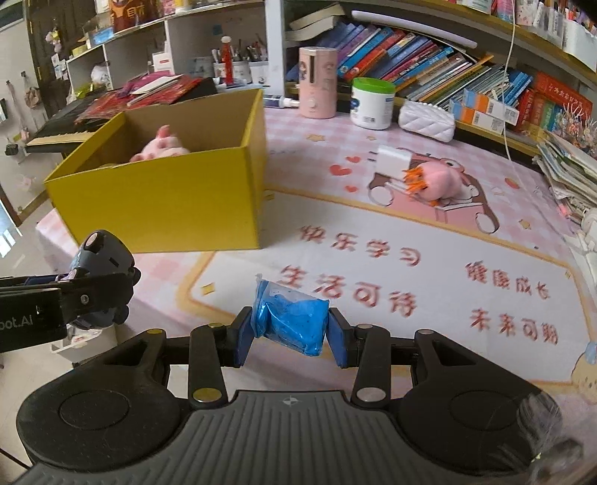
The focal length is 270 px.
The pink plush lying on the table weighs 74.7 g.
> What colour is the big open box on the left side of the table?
The open box is yellow.
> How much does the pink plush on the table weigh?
74.7 g
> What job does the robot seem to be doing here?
It seems to be picking up items from the table, perhaps to put them in the open box.
> What's the distance between the white quilted pouch at (425, 121) and point (369, 100) (centimeters)? Roughly is fine. Digits only.
13
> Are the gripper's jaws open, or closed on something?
The jaws are closed on a small blue packet.
